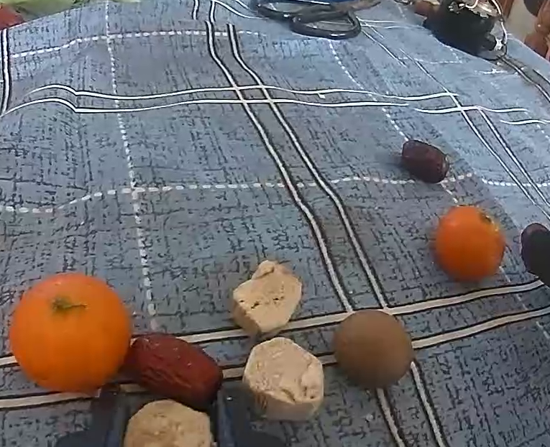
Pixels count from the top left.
Of the blue plaid tablecloth at x=175, y=143 and the red date at x=175, y=369, the shallower in depth is the red date.
The camera's distance to the surface at x=419, y=36 is greater than its distance to the surface at x=108, y=123 by 18.6 cm.
The image puts the surface at x=514, y=321 at a depth of 16.5 cm.
The image puts the surface at x=479, y=111 at a depth of 29.6 cm.
